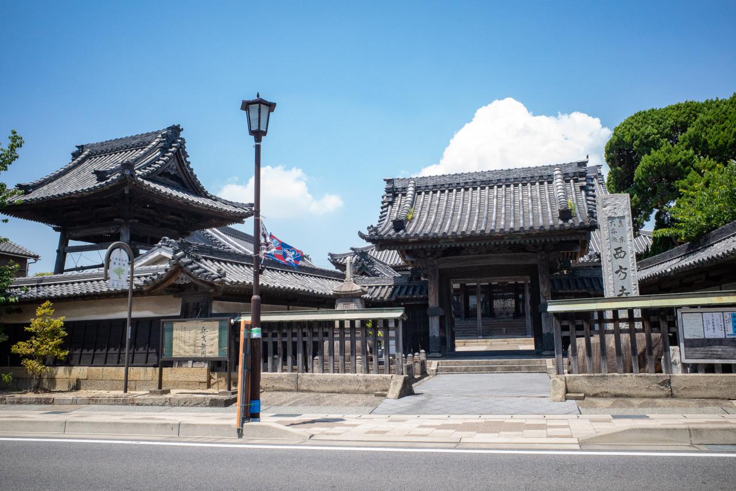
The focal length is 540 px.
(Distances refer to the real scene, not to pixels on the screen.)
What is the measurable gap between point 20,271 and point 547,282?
144ft

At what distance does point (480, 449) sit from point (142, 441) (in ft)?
18.0

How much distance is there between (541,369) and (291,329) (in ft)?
26.5

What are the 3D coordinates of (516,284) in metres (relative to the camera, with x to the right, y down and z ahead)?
(10.72, 2.79, 39.19)

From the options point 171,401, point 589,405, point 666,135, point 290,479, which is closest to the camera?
point 290,479

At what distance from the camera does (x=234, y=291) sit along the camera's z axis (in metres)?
16.7

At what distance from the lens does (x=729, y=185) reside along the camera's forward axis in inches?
795

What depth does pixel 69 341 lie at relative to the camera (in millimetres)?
17406

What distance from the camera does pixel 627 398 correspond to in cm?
1041

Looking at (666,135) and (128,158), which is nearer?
(128,158)

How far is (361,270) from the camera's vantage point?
2811 centimetres

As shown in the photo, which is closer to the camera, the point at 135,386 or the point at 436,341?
the point at 135,386

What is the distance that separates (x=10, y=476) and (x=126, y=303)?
1082 cm

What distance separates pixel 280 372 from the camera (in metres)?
13.7

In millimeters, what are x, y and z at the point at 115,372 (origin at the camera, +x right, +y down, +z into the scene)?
(-7269, 3647, 15609)

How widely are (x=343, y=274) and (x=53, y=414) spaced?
1385 cm

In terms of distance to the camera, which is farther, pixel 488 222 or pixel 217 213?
pixel 217 213

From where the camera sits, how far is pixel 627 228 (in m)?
14.0

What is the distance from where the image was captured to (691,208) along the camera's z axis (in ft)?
68.7

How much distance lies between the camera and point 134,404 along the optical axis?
13.2 metres

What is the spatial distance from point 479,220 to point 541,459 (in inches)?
550

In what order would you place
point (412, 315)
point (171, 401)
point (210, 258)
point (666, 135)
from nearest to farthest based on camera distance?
point (171, 401) < point (210, 258) < point (412, 315) < point (666, 135)

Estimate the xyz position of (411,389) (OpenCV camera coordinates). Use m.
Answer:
(1.06, 3.47, 13.05)
